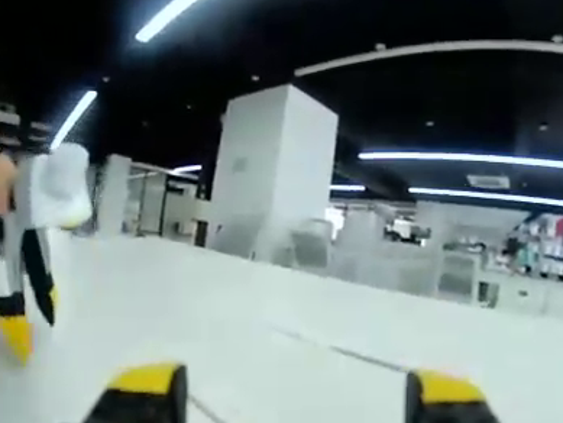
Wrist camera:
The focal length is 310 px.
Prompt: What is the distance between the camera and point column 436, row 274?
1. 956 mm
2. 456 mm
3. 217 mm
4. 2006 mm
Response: 1

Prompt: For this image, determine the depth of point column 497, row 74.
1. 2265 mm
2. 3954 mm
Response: 1

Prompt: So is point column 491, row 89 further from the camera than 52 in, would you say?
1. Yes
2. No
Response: 1

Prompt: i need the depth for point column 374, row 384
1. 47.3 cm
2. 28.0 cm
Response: 2

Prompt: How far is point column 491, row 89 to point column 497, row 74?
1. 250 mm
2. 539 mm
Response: 1

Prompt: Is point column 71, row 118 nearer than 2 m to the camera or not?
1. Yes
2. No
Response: 2

